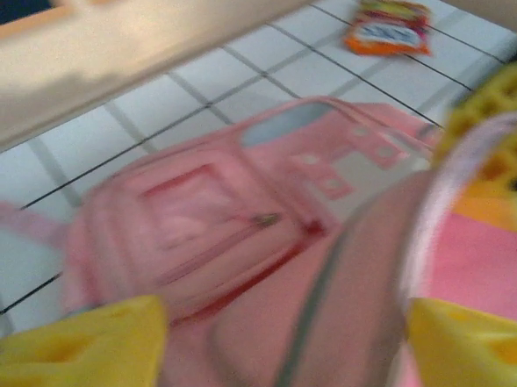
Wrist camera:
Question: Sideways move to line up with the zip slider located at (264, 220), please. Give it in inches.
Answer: 0.5 inches left

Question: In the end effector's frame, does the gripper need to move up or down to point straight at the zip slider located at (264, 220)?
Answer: down

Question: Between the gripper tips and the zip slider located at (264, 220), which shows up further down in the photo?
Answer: the gripper tips

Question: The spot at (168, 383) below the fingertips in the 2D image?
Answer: yes

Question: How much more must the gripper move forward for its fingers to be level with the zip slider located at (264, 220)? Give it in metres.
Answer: about 0.164 metres

